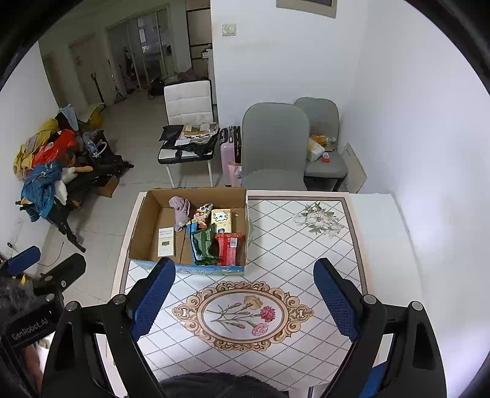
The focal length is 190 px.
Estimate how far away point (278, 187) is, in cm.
111.3
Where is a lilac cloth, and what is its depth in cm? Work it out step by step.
Location: (181, 205)
Opposite edges: (177, 196), (184, 227)
Apparent size = sqrt((184 - 177)^2 + (227 - 196)^2) = 32 px
Physical size: about 10.2 cm
Depth = focal length * physical size / apparent size = 190 * 10.2 / 32 = 60.6 cm
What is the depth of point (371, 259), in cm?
54.9
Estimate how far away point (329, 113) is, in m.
1.202
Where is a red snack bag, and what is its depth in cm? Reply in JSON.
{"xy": [228, 239], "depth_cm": 54.4}
